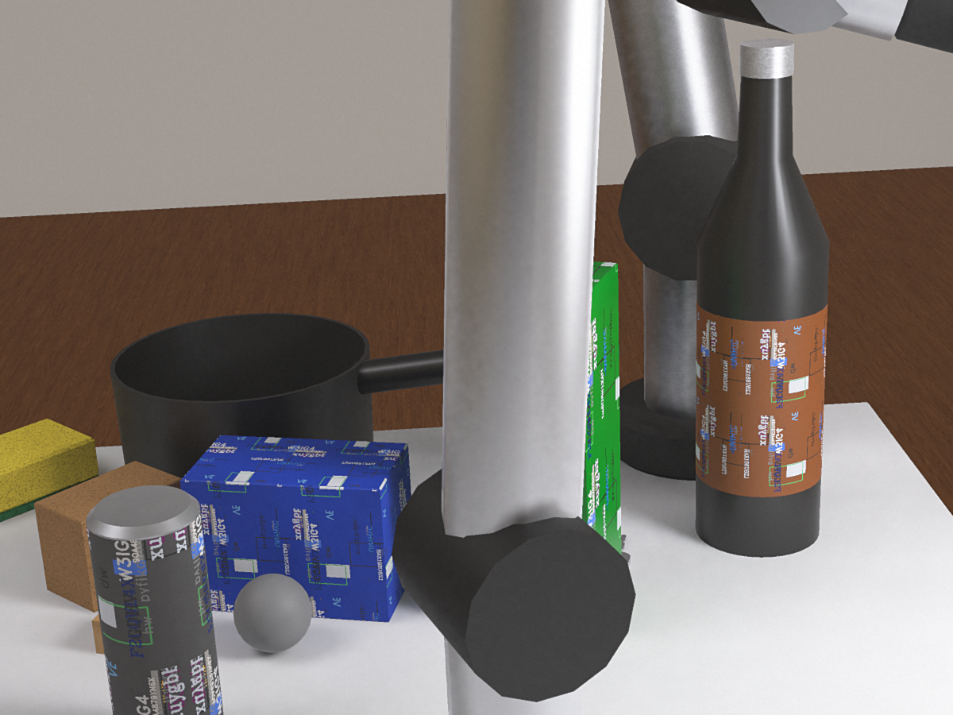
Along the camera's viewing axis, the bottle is 0.92 m out.
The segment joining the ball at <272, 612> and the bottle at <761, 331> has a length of 0.32 m.
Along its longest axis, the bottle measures 0.31 m.
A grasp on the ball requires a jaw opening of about 0.04 m.
